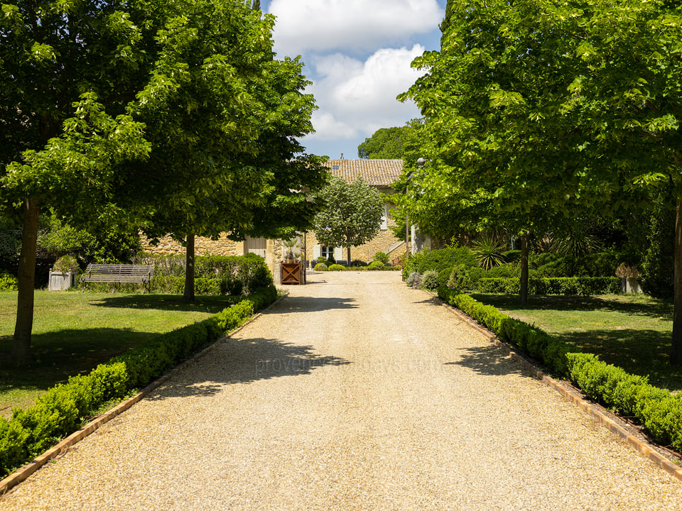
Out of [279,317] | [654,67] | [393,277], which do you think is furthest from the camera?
[393,277]

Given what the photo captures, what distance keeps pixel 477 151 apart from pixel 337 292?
1669 centimetres

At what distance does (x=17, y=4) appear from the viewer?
25.5 feet

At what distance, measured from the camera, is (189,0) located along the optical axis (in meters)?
8.67

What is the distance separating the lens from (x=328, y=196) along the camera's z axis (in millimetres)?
44019

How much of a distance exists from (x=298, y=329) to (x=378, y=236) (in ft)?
117

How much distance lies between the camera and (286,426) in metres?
6.37

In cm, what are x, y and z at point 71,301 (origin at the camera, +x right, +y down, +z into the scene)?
(-873, 148, 1771)

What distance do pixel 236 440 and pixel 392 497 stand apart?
2.12 metres

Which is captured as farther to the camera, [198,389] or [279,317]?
[279,317]

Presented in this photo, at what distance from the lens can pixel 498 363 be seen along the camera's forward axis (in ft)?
32.5

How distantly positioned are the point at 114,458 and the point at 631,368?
300 inches

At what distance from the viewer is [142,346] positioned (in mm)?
8947

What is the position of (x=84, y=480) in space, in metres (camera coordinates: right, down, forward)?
(-2.32, 2.03, 4.94)

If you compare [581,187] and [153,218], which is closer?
[581,187]

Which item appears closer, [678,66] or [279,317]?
[678,66]

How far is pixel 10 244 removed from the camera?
2131 centimetres

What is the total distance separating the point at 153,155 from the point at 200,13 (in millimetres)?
2667

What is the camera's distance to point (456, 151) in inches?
324

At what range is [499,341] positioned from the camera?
11818 mm

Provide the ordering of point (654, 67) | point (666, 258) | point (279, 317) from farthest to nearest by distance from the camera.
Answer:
point (666, 258) > point (279, 317) > point (654, 67)

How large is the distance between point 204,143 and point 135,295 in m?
13.6

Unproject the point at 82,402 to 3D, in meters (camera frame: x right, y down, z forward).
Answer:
(-3.03, 1.73, 6.41)
